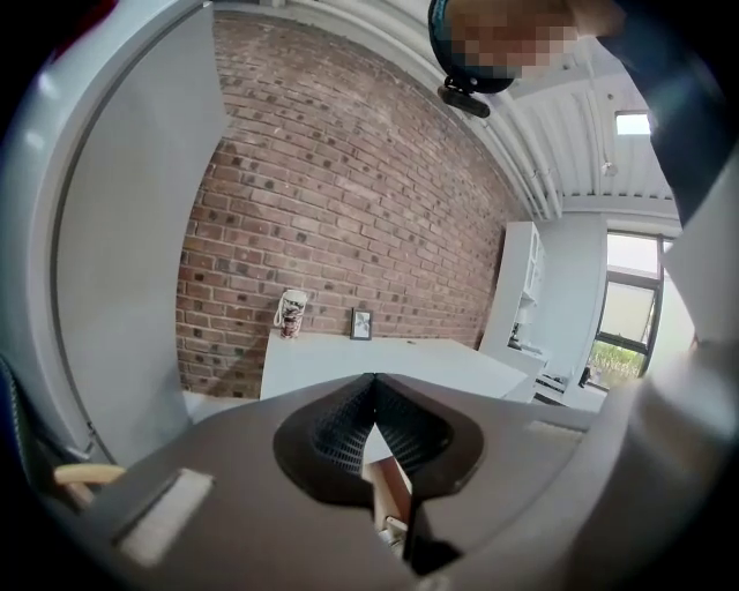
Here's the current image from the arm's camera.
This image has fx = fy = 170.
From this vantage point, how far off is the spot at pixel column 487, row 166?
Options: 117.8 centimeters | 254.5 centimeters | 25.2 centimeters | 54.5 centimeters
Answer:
117.8 centimeters
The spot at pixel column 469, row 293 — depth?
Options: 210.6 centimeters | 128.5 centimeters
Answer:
128.5 centimeters
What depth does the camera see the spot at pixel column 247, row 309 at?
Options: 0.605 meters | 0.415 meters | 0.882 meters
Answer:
0.605 meters
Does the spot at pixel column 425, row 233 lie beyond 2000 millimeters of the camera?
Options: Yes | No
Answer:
No
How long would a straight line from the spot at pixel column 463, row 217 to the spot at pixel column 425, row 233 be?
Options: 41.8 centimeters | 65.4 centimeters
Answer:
41.8 centimeters
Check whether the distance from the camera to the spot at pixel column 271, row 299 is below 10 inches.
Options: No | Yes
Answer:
No
